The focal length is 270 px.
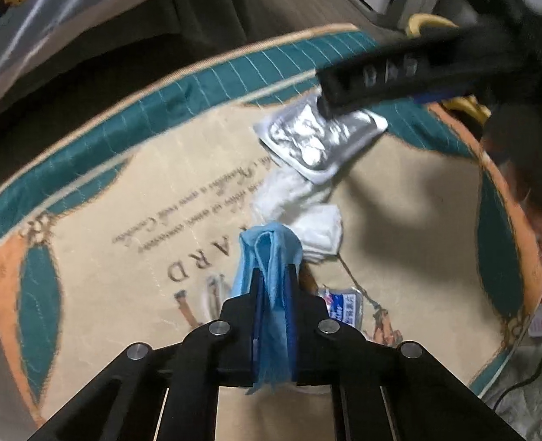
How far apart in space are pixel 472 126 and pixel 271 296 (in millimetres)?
275

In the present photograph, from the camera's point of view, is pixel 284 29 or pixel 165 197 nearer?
pixel 165 197

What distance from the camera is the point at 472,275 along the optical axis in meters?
0.169

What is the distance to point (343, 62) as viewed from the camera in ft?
0.272

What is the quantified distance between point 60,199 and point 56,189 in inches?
0.44

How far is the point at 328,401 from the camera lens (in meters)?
0.141

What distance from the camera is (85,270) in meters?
0.161

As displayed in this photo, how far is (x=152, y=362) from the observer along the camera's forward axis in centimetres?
6.5

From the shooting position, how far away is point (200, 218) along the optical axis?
179 mm

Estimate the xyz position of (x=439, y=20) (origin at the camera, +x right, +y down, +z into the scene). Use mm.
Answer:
(263, -309, 265)

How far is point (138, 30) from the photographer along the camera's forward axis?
33.9cm

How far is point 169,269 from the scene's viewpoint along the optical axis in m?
0.167

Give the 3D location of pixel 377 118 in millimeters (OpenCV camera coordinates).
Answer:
(92, -87, 205)

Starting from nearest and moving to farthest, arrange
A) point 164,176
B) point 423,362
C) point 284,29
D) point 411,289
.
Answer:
point 423,362
point 411,289
point 164,176
point 284,29

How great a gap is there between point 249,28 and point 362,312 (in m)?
0.563

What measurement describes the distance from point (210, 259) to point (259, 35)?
671mm

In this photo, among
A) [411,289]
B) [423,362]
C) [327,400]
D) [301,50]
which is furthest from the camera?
[301,50]

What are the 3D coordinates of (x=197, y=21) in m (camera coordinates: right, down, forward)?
(-0.128, -0.340, 0.354)

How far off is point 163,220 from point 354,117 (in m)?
0.168

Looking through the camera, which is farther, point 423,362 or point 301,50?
point 301,50

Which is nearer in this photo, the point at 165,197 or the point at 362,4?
the point at 165,197

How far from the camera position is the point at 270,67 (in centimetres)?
22.7
